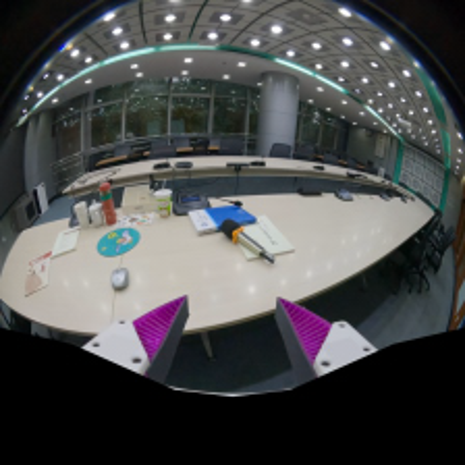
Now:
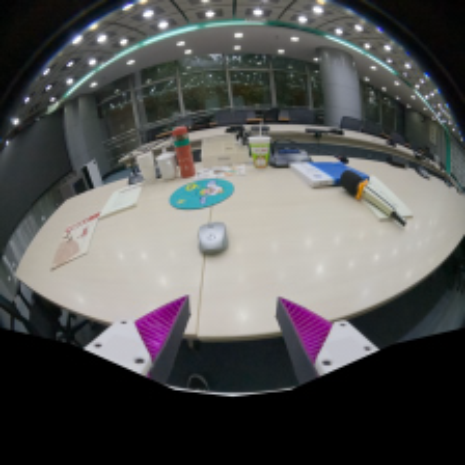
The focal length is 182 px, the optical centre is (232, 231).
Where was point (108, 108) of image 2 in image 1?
[61, 126]
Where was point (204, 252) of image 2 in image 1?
[115, 288]
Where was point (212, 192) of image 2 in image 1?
[125, 241]
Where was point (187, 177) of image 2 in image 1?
[111, 224]
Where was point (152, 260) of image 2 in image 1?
[87, 293]
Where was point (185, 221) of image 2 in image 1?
[105, 265]
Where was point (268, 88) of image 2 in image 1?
[208, 114]
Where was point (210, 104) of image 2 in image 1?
[151, 128]
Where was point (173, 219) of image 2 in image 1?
[98, 263]
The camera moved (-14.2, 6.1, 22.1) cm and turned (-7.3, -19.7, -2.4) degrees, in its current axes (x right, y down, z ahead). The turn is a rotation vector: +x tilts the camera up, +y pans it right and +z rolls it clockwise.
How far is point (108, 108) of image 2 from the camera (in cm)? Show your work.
In image 1: (61, 126)
Lens distortion: too large to triangulate
Depth ≈ 352.0 cm
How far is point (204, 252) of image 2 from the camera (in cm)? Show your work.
In image 1: (115, 288)
Lens distortion: too large to triangulate
Depth ≈ 36.3 cm
